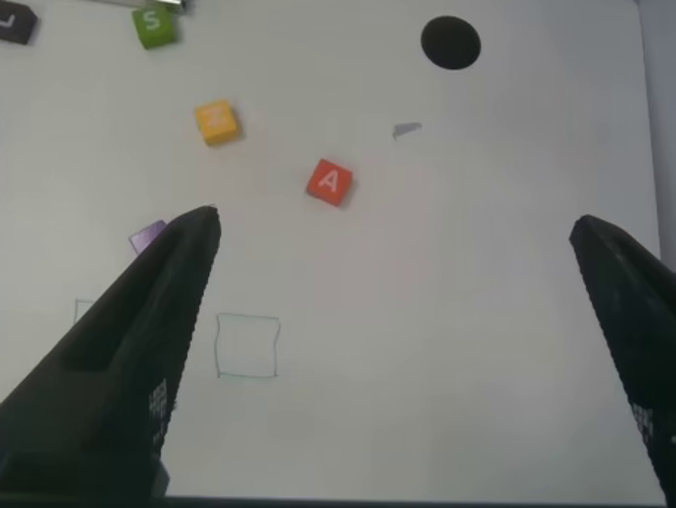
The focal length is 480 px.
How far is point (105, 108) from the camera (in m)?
0.413
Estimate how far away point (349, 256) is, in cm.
40.7
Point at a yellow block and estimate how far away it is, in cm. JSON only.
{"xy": [216, 118], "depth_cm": 40.4}
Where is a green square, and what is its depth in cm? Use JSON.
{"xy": [152, 18], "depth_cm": 41.7}
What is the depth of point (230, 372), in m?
0.377
